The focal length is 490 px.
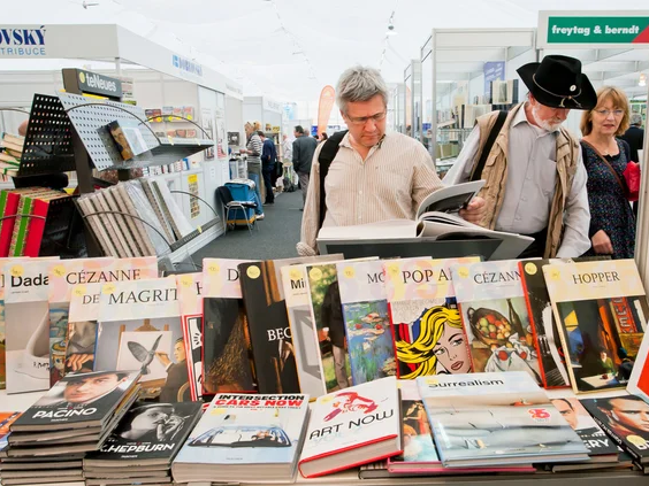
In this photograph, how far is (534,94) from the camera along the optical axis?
6.98ft

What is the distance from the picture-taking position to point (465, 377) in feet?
3.57

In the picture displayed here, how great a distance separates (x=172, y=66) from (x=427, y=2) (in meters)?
4.60

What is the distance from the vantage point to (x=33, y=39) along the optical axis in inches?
187

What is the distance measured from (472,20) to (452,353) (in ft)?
29.2

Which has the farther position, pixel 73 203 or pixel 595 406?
pixel 73 203

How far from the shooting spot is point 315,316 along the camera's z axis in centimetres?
118

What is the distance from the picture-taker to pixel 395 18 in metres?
9.55

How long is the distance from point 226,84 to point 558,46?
18.4 ft

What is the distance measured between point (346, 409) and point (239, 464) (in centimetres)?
24

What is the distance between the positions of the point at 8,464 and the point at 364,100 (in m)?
1.63

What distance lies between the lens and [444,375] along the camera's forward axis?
3.68 ft

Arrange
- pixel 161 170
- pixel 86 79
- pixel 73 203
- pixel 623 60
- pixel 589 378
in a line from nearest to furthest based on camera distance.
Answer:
pixel 589 378, pixel 73 203, pixel 86 79, pixel 161 170, pixel 623 60

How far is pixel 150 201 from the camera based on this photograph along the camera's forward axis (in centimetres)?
200

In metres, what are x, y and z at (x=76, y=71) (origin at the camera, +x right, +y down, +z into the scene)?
(-1.09, -0.76, 2.17)

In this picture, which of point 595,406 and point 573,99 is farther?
point 573,99

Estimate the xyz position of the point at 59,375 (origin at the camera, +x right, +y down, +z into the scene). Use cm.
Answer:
(-67, 33, 123)

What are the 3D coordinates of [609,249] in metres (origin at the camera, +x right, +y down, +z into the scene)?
(1.55, 0.04, 2.66)

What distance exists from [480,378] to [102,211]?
128 cm

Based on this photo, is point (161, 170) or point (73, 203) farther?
point (161, 170)

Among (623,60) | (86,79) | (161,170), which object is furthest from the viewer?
(623,60)

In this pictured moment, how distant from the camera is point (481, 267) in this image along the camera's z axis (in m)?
1.23

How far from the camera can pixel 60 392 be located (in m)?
1.02
